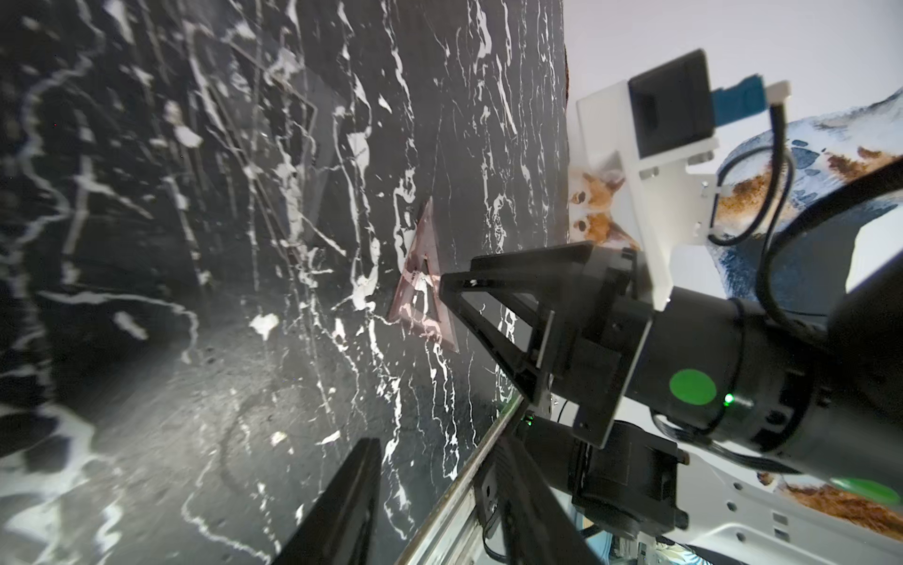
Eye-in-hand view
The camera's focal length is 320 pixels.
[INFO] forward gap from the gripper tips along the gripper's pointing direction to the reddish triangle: 13 centimetres
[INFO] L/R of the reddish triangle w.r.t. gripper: Left
